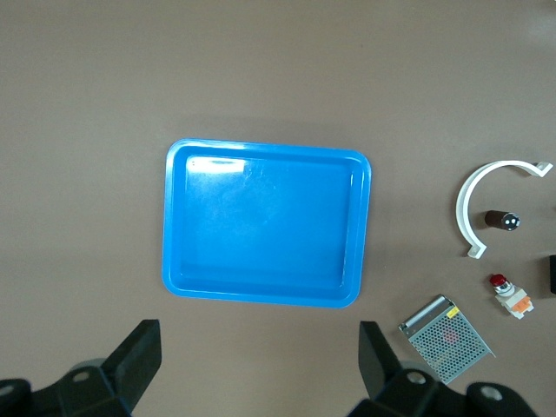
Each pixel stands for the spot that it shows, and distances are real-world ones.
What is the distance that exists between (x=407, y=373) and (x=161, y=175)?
0.542 metres

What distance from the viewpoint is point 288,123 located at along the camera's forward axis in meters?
0.570

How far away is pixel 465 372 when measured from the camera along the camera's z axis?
61.8 centimetres

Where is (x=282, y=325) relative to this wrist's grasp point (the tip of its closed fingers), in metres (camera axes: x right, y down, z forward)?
(0.014, 0.141, 0.442)

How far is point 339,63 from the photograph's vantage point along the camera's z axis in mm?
562

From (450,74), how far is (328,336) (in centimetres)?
50.2

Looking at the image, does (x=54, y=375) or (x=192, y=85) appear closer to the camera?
(x=192, y=85)

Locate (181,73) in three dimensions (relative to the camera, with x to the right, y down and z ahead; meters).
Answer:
(-0.167, -0.232, 0.561)

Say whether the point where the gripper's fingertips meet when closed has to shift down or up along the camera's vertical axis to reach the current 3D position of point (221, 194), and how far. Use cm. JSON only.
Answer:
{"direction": "up", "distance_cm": 9.3}

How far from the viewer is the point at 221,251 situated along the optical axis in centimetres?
59.0

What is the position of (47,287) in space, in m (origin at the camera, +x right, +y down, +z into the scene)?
(-0.416, 0.135, 0.595)

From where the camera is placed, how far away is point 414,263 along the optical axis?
59.7cm

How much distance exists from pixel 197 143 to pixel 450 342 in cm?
54.3

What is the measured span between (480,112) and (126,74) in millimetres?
604

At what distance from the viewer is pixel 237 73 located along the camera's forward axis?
1.843 ft

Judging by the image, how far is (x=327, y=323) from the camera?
606mm

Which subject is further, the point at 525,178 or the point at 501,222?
the point at 525,178

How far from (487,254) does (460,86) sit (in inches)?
11.77

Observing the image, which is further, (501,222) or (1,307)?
(1,307)

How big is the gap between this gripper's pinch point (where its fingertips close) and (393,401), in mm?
86

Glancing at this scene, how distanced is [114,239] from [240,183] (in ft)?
0.795

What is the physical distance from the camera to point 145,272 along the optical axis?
59.3 centimetres

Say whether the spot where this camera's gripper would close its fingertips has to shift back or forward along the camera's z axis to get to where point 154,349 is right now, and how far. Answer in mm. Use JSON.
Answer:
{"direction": "back", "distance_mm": 20}

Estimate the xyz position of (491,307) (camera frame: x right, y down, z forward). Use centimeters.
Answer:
(38.3, 17.3, 60.7)

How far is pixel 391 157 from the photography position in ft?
1.895
